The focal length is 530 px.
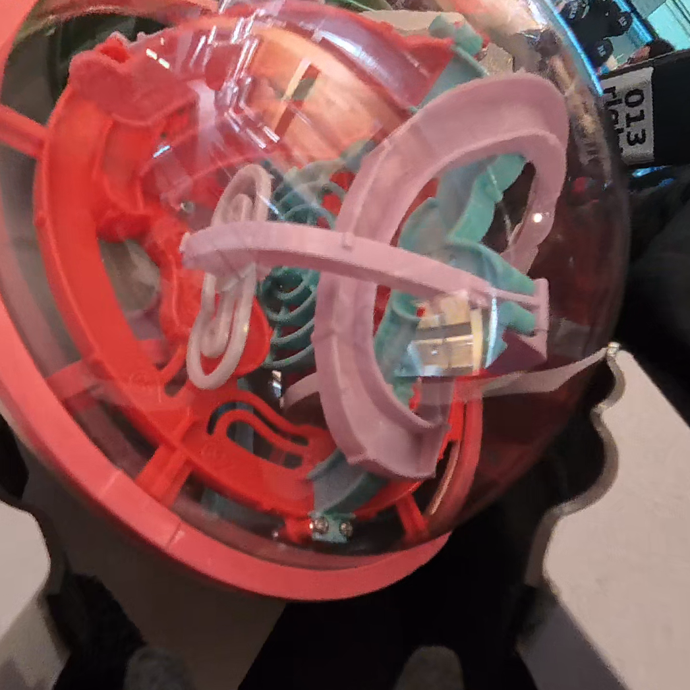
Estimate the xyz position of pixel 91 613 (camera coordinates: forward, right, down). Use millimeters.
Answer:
(133, -69, 73)

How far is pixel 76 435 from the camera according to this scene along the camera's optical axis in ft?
0.255

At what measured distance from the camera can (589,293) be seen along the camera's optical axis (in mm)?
113

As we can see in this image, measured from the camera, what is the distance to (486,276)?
0.317ft

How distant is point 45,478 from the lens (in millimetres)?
144

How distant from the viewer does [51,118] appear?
88mm

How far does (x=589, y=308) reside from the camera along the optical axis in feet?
0.372

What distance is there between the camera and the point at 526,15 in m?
0.114

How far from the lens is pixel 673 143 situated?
250 mm

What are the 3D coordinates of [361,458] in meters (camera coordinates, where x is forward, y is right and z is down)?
(0.088, 0.002, 0.019)

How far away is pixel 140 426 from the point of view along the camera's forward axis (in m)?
0.083
